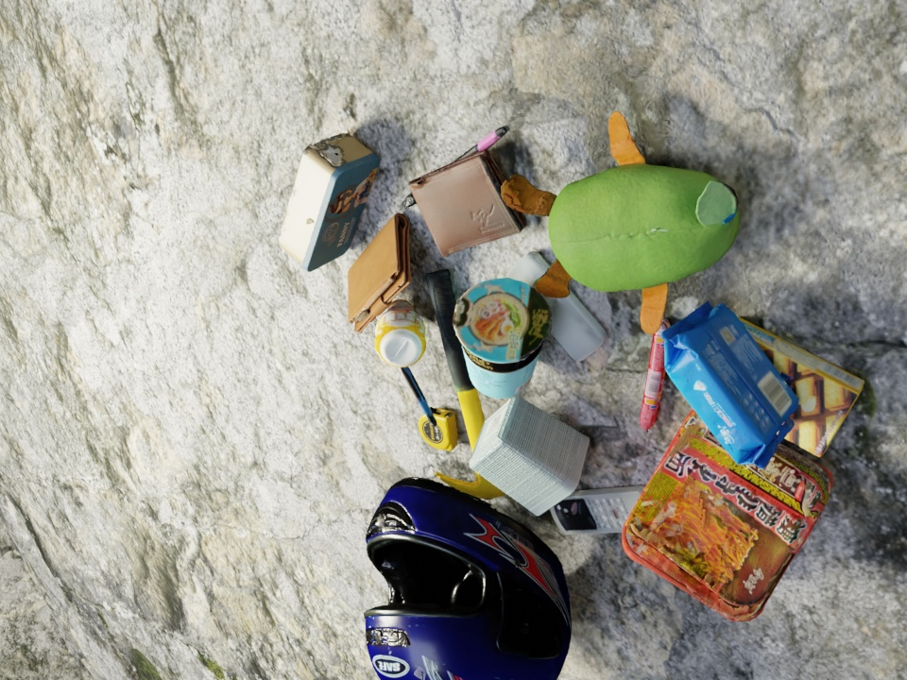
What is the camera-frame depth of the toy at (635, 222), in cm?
86.4
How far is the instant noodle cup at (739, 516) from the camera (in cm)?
91.7
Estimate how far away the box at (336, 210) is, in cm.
109.3
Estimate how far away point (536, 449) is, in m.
1.002
